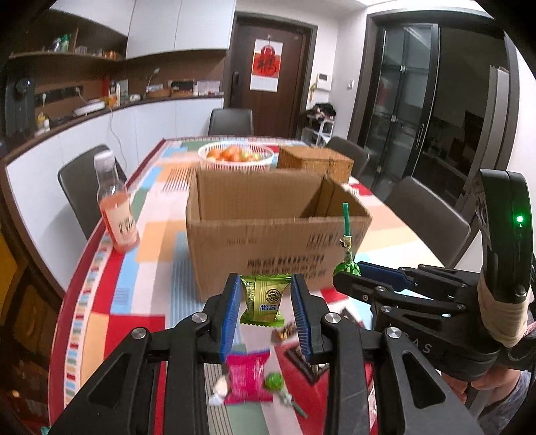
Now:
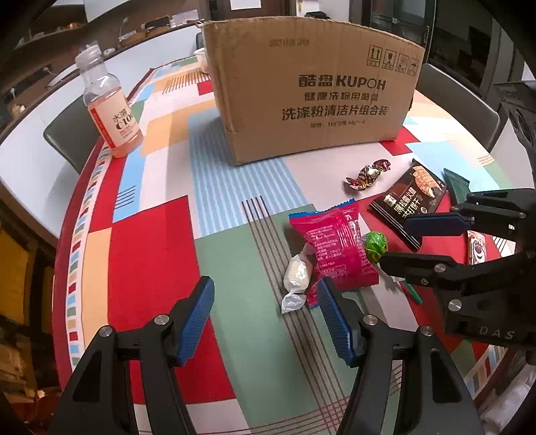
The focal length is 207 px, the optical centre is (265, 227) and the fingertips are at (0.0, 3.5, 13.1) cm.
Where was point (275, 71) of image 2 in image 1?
[230, 259]
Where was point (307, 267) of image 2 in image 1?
[227, 384]
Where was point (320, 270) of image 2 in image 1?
[232, 389]
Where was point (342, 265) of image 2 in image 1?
[245, 390]
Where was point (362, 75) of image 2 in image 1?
[301, 254]
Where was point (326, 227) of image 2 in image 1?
[241, 366]
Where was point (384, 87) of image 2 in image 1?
[322, 259]
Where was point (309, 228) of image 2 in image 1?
[232, 363]
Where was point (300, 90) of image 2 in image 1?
[248, 269]
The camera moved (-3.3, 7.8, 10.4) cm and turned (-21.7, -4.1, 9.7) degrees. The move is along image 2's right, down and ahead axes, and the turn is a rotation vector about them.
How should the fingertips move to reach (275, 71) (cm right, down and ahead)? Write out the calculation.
Match in image 1: (230, 259)
Lens distortion: too large to triangulate
Estimated depth ≈ 13.1 cm
Right of the camera ≈ 0.8 cm
Down from the camera ≈ -12.6 cm
From the fingertips = (right, down, depth) − fingertips = (0.8, -12.6, 13.1) − (0.0, 3.5, 13.1) = (0.8, -16.1, 0.0) cm
If I closed now, would that point be between the fingertips? no
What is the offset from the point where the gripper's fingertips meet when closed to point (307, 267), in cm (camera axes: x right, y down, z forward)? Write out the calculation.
Match in image 1: (227, 384)
Lens distortion: too large to triangulate
Estimated depth ≈ 14.3 cm
Right of the camera = (x − centre x) × depth ÷ focal length = (307 − 265) × 14.3 ÷ 207 = 2.9 cm
Down from the camera = (y − centre y) × depth ÷ focal length = (267 − 227) × 14.3 ÷ 207 = 2.8 cm
From the fingertips = (right, down, depth) − fingertips = (2.9, 2.8, 14.3) − (0.0, 3.5, 13.1) = (2.9, -0.7, 1.2) cm
If I closed now, would that point be between the fingertips? maybe
